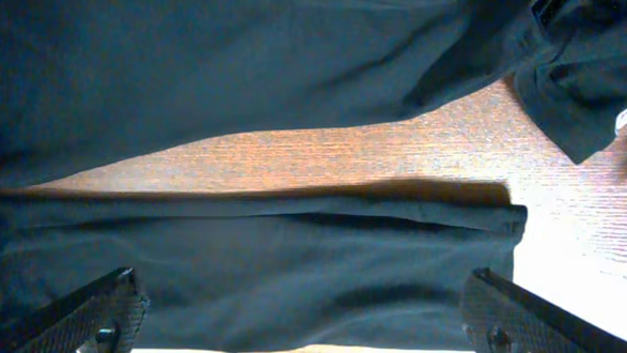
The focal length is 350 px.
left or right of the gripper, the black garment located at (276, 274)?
left
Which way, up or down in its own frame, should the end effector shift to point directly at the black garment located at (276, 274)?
down
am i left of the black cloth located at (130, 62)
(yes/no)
no
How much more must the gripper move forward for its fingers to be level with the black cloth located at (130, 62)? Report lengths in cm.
19.1 cm
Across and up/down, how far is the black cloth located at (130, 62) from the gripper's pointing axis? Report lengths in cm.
12.9 cm to the left / 3.0 cm up
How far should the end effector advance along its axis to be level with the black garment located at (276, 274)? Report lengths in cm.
13.9 cm
